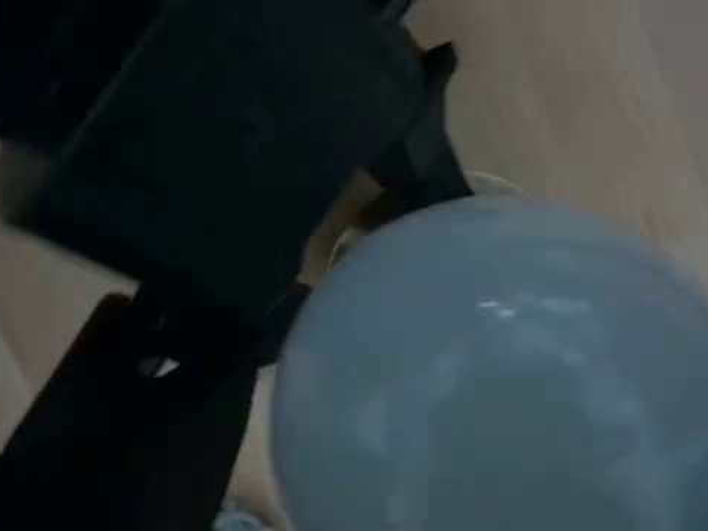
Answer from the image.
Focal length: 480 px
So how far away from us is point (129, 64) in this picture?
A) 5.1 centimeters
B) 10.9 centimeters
A

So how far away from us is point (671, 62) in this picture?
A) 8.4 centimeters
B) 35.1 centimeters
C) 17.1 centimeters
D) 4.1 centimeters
C

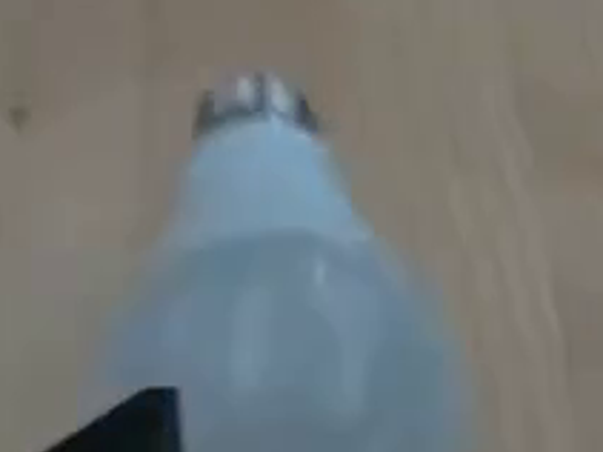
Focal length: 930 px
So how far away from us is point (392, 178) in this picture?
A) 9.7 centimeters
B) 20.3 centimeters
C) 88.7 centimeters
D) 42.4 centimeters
B

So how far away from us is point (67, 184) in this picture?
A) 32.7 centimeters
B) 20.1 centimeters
B

